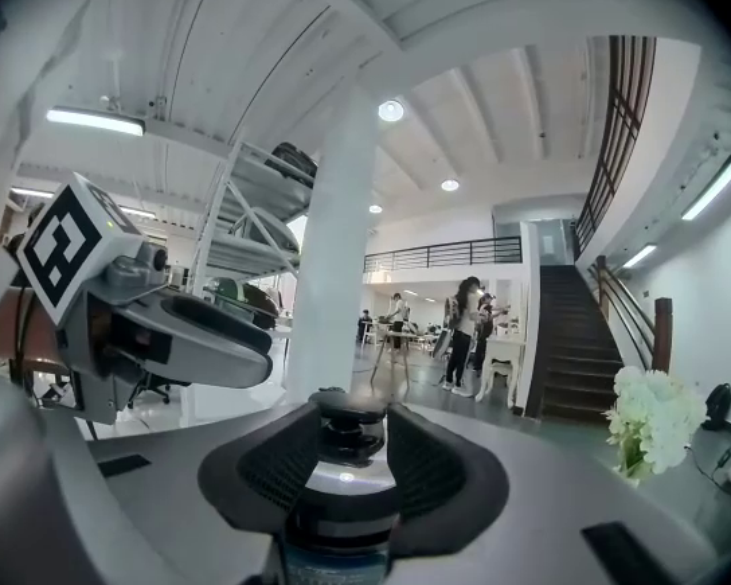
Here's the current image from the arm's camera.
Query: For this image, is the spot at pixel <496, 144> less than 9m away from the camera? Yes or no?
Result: Yes
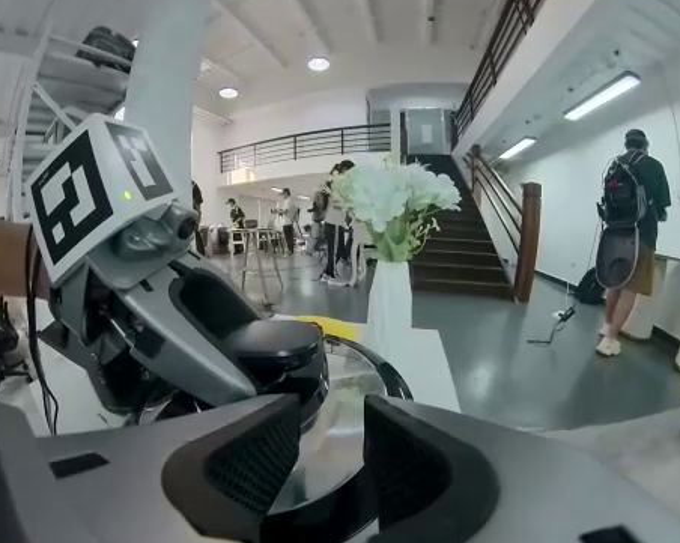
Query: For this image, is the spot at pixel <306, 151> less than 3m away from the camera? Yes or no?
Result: No
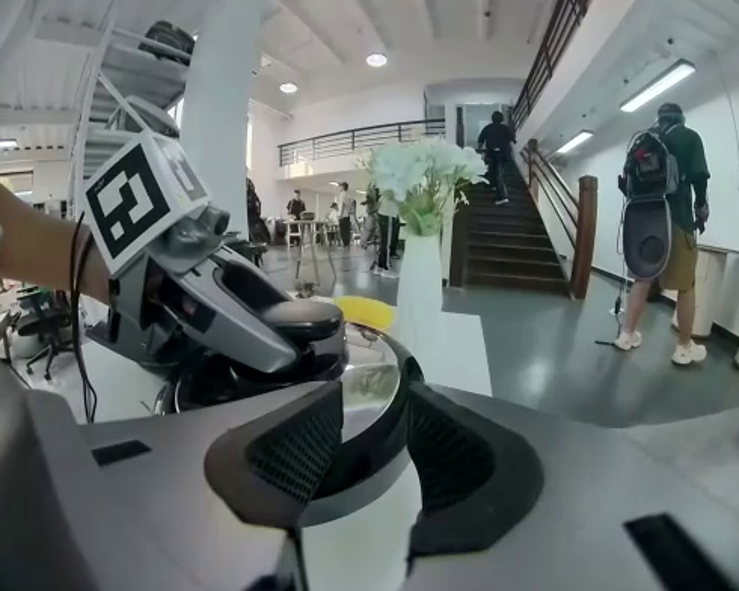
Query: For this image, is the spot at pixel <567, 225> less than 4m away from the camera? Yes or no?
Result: Yes
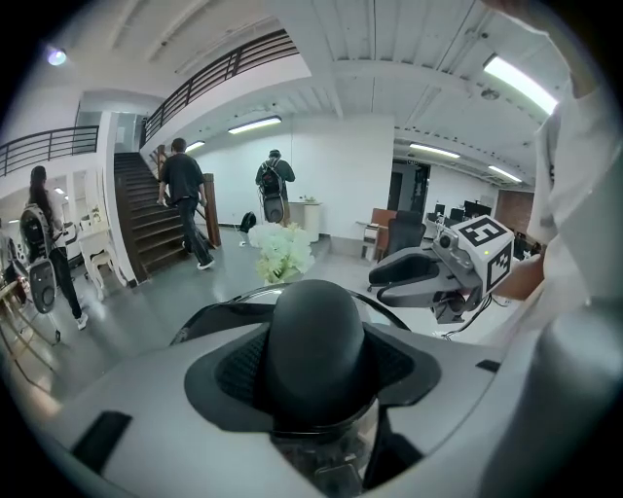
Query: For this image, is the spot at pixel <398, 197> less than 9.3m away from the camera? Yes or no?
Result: Yes
